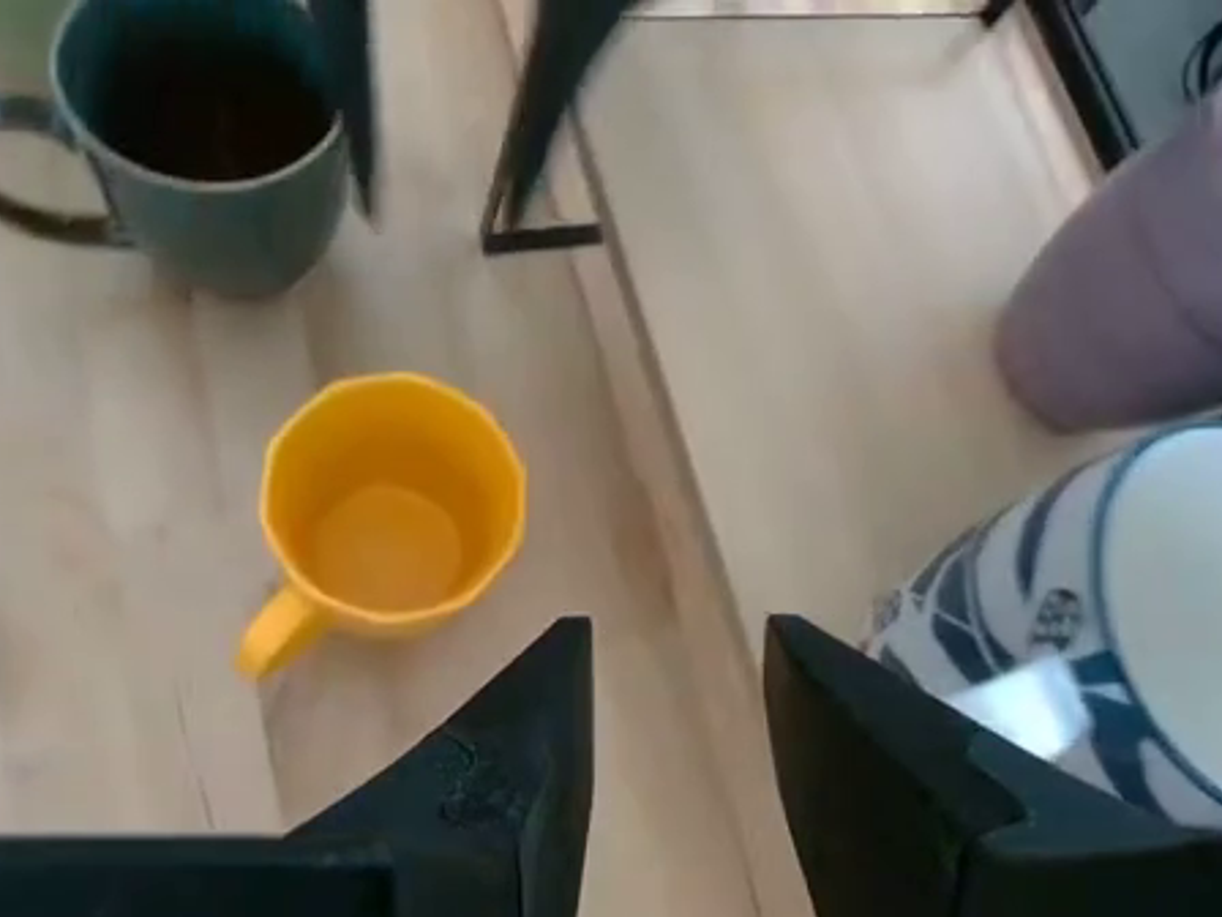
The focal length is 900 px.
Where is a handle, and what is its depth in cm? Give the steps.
Location: (293, 623)
Opposite edges: (246, 673), (310, 601)
Span in pixels = sqrt((310 - 246)^2 + (673 - 601)^2) = 96 px
Real span: about 3.3 cm
Distance = focal length * real span / span in pixels = 900 * 3.3 / 96 = 30.9 cm
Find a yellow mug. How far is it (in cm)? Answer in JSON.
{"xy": [396, 473], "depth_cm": 38.1}
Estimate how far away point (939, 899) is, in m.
0.062
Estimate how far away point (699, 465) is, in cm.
27.7
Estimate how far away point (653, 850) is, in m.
0.379
